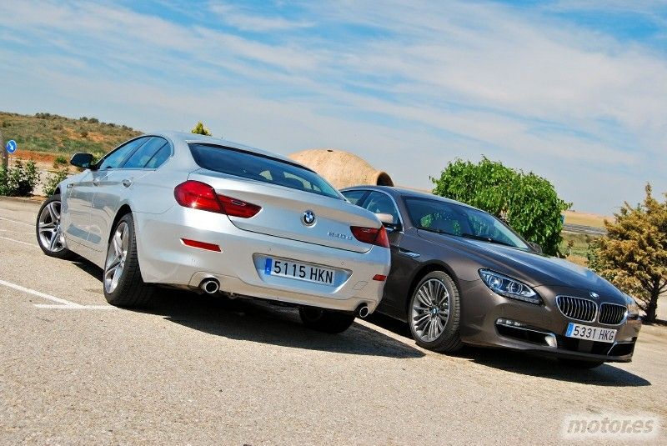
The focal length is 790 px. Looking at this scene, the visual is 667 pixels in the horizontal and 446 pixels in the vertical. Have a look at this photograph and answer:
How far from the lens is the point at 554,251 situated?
60.3ft

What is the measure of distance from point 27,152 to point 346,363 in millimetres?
68436

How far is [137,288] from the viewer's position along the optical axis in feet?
20.5

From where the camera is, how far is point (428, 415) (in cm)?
479

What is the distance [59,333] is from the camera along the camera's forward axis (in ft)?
17.2

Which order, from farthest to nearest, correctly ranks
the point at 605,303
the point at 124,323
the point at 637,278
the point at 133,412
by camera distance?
the point at 637,278, the point at 605,303, the point at 124,323, the point at 133,412

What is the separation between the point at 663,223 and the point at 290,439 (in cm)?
1515

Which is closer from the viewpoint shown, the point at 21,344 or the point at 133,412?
the point at 133,412

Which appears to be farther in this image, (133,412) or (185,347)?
(185,347)

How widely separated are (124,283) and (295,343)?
1.44 m

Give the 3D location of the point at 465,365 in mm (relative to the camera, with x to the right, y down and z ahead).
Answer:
(1142, 1232, 6820)

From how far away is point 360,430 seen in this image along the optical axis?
166 inches

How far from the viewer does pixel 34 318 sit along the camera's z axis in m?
5.54

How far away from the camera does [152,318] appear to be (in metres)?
6.25

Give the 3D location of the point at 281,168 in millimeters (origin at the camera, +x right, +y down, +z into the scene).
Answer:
(-448, -466, 6781)

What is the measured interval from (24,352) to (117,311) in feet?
5.46

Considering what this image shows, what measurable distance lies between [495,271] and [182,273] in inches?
112

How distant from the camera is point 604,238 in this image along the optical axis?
17859 mm

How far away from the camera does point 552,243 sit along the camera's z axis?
18.0 metres

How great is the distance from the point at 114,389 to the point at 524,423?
253cm

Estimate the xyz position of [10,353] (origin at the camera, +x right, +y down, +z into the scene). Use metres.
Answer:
(-1.86, 0.75, 4.55)

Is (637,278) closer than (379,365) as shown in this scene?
No

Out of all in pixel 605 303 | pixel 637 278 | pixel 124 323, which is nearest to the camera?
pixel 124 323
